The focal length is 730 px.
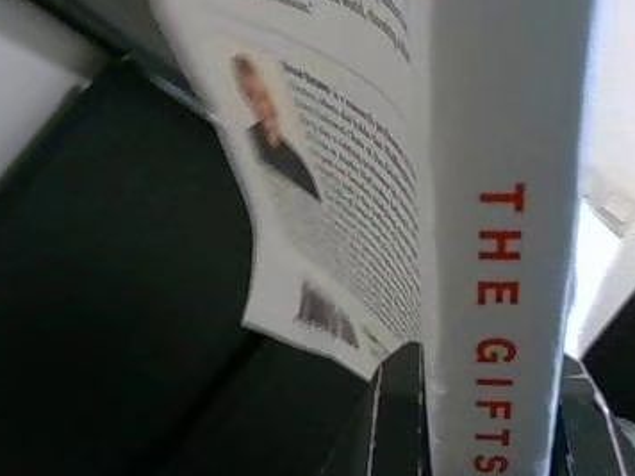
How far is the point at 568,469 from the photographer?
0.236ft

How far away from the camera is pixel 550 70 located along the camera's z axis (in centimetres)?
5.2

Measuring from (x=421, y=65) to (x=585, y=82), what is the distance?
12 millimetres

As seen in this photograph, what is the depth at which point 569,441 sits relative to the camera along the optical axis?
0.075 m

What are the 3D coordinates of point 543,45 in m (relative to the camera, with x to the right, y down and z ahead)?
(0.016, -0.014, 0.051)

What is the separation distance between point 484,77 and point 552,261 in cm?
1.7

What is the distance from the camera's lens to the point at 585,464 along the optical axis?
7.2cm

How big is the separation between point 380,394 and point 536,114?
0.042m

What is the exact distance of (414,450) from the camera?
7.6 centimetres

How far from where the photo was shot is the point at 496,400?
6.7 centimetres

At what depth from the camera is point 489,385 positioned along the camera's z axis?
0.218ft

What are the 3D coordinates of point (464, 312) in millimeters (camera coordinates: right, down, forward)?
(13, 7, 63)

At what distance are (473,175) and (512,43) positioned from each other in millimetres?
11

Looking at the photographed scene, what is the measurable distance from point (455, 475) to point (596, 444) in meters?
0.016

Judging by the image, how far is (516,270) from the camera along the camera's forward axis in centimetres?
6.0

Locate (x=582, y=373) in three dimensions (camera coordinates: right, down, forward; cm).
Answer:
(3.2, 1.6, 8.5)

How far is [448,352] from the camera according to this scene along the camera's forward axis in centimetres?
6.5
